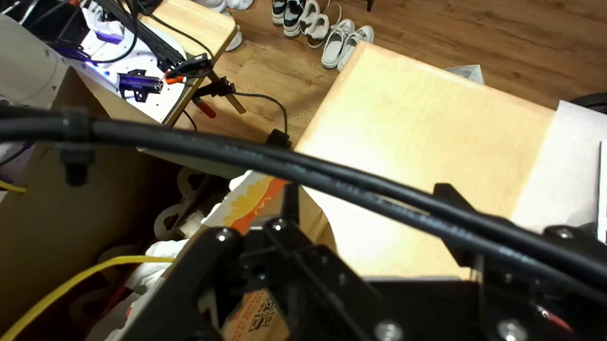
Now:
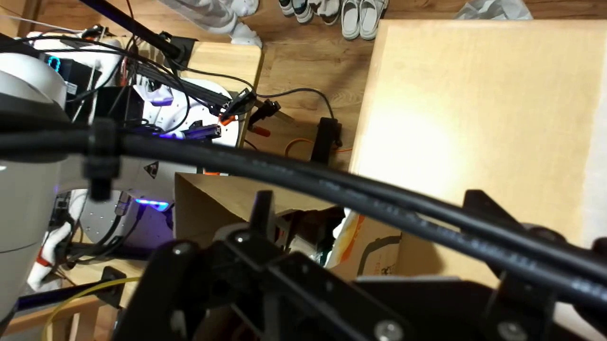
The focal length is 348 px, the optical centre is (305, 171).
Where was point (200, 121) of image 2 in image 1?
[143, 71]
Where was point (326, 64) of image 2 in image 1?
[296, 82]
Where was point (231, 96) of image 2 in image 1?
[186, 57]
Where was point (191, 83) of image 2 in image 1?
[149, 28]
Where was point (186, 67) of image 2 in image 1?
[150, 13]
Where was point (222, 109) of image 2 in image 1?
[172, 66]
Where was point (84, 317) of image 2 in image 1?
out of view
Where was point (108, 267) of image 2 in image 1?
out of view
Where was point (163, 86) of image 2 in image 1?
[116, 22]
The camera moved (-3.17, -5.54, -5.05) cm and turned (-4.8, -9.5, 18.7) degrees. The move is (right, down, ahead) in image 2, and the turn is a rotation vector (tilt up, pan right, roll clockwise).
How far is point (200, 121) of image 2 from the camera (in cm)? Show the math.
Match in image 1: (143, 71)
Lens distortion: small
Corrected for the turn = (143, 71) rotated by (4.8, 9.5, -18.7) degrees = (179, 93)
Shift in y = 93 - 121 = -28 px
Pixels from centre = 93 - 171 = -78 px
Depth = (focal length * move down - pixels from centre * move ahead) / shift = (348 * (-5.54) - (-78) * (-5.05)) / (-28) = (-1927.92 - 393.9) / (-28) = -2321.82 / (-28) = 82.9 cm
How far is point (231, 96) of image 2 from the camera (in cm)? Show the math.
Match in image 1: (186, 57)
Lens distortion: small
Corrected for the turn = (186, 57) rotated by (4.8, 9.5, -18.7) degrees = (211, 65)
Shift in y = 65 - 96 = -31 px
Pixels from centre = 65 - 171 = -106 px
Depth = (focal length * move down - pixels from centre * move ahead) / shift = (348 * (-5.54) - (-106) * (-5.05)) / (-31) = (-1927.92 - 535.3) / (-31) = -2463.22 / (-31) = 79.5 cm
